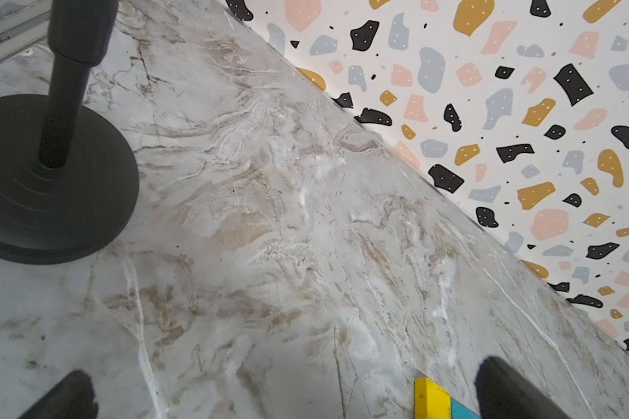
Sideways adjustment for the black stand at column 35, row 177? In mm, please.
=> 143 left
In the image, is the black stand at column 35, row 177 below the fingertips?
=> no
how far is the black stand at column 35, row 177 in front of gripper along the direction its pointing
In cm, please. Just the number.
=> 13.7
